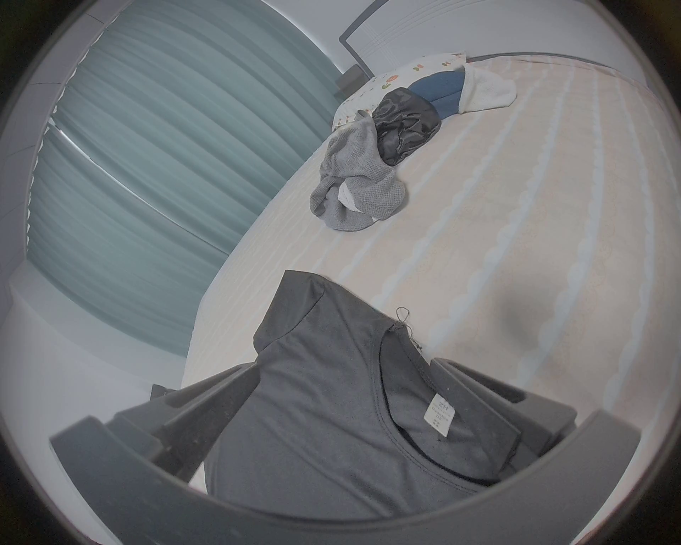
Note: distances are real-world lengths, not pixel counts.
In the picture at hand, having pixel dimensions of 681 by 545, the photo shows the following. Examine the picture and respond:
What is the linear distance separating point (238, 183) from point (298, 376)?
4.709 feet

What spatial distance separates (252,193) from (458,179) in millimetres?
1420

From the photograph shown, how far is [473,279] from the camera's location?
0.150 m

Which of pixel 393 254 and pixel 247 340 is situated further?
pixel 247 340

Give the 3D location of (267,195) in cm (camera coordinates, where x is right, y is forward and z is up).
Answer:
(-55.7, 130.4, 59.6)

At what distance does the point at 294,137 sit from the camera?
1.163 m

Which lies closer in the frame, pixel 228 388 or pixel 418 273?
pixel 228 388

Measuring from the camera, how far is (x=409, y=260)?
20.8 cm

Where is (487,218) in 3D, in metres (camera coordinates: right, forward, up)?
(0.160, 0.162, 0.058)

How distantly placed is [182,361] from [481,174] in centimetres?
309.1

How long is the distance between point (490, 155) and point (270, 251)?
1.881 ft

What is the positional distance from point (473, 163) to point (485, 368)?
259 mm

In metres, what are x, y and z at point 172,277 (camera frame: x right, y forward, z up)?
(-1.533, 1.324, -0.046)

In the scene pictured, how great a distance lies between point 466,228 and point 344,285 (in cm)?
17.1

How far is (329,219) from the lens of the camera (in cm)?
34.0

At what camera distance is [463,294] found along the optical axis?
0.494ft

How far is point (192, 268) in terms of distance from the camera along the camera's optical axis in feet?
4.446

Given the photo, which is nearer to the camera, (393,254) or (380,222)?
(393,254)

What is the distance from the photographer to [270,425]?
0.681ft

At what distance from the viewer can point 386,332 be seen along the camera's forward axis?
17.5 centimetres

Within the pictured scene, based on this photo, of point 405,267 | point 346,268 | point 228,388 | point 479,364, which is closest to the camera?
point 228,388

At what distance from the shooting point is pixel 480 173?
0.189 metres

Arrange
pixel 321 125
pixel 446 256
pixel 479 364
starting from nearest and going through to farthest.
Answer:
pixel 479 364, pixel 446 256, pixel 321 125
